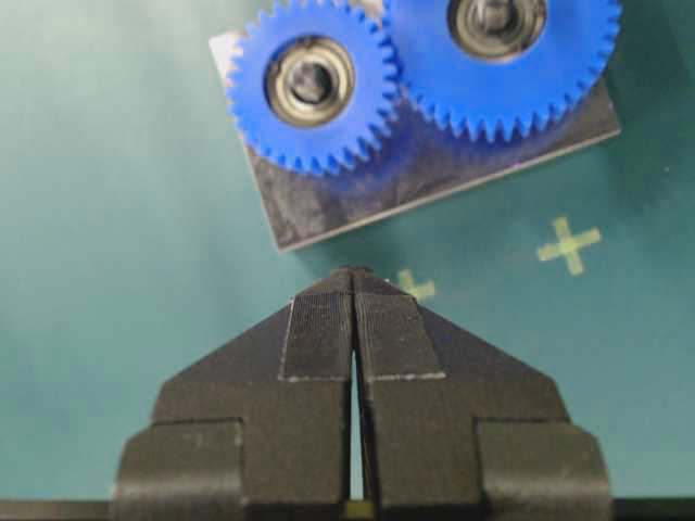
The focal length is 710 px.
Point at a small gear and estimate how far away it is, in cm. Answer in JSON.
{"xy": [312, 92], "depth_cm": 24.5}
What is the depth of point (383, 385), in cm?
9.7
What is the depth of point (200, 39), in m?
0.32
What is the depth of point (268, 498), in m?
0.08
